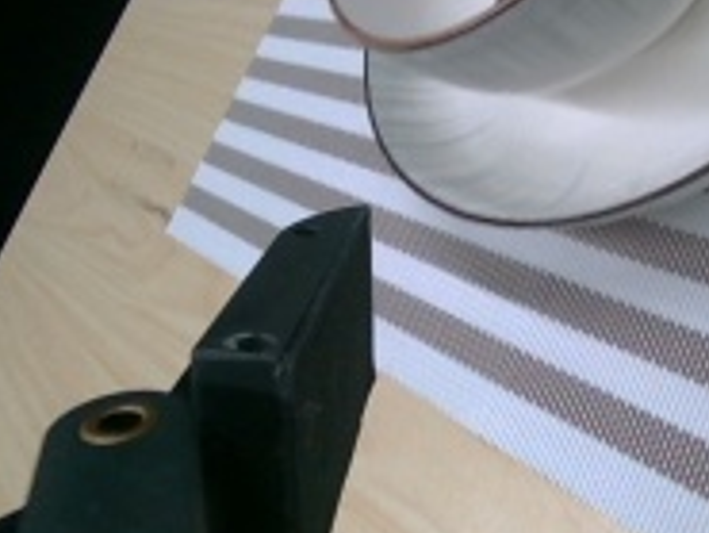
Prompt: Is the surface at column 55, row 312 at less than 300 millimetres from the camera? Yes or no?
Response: No.

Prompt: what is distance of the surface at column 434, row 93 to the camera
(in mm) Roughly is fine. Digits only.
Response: 267

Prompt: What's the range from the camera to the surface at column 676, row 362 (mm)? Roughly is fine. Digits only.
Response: 193

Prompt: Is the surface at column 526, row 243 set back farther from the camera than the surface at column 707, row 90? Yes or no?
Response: Yes.

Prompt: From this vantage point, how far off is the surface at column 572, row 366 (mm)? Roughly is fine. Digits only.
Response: 216

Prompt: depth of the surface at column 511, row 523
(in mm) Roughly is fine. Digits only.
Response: 216

